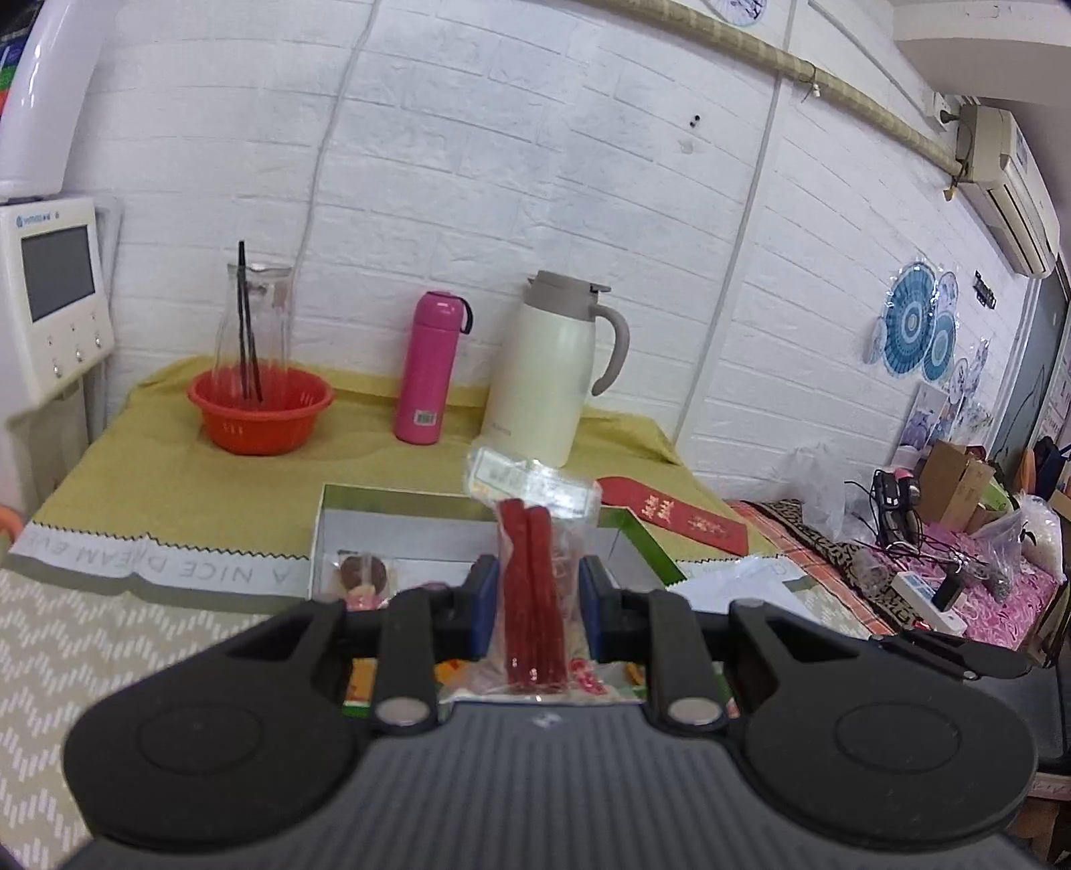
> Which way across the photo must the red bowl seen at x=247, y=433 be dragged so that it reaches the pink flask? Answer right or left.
right
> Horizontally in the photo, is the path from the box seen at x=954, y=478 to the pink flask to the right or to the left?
left
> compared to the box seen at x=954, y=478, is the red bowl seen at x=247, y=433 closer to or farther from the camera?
closer
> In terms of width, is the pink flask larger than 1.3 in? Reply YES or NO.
YES
